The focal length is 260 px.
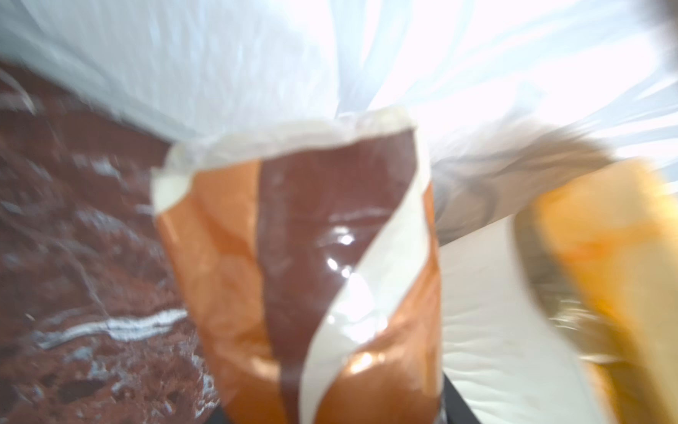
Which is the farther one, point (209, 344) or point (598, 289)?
point (598, 289)

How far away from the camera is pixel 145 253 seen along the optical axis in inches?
10.39

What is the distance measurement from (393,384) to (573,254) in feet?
0.56

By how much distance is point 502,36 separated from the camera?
20.3cm

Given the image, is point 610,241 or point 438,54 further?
point 438,54

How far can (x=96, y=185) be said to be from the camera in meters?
0.26

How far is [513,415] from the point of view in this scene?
0.605ft

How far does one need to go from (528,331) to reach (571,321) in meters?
0.03

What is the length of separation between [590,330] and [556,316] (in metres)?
0.02

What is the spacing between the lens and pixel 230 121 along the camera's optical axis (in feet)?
1.07

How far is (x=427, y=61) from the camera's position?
0.23 m

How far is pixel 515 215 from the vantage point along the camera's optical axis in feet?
0.76

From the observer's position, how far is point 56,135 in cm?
26.2

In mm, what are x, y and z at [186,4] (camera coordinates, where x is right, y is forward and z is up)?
(-134, 228, 169)

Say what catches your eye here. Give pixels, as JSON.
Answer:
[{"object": "brown bottle", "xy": [294, 262]}]

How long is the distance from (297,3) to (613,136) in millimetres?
315

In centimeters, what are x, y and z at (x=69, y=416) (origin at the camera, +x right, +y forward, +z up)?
(-20.9, 20.2, -14.8)
